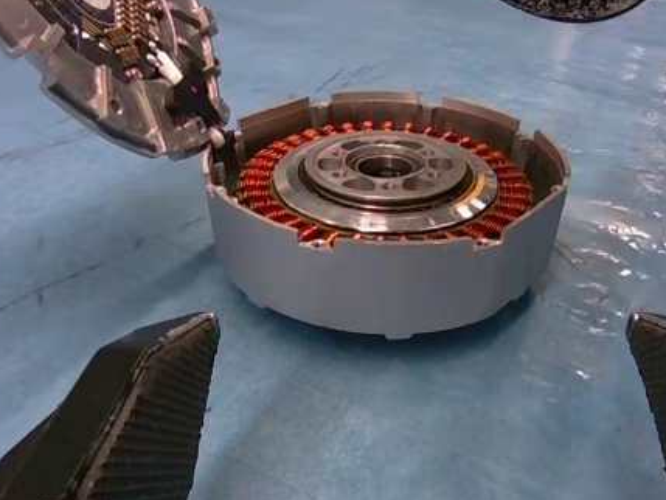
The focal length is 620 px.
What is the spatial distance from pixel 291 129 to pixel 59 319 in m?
0.09

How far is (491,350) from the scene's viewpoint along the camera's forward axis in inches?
5.70

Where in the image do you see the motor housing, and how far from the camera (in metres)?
(390, 244), 0.121 metres

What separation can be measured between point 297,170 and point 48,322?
0.240 feet

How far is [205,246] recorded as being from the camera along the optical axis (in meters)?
0.18

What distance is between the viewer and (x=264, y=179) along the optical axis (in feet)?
0.54

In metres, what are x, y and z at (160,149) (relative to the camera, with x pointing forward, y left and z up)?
(0.142, 0.038, 0.022)

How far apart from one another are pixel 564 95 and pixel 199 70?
19.9cm

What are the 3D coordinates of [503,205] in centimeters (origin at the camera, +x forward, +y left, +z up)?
(15.0, -4.2, 1.1)

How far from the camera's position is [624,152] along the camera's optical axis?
24.2 centimetres

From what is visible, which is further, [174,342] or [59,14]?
[59,14]

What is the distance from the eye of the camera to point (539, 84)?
313 mm

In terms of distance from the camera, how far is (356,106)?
0.646 feet

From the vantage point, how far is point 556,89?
12.06 inches

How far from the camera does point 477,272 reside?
128 mm

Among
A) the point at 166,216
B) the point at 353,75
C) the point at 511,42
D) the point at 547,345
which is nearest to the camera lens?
the point at 547,345

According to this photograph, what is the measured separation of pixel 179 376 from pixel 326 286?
0.154ft

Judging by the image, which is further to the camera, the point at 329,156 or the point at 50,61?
the point at 329,156
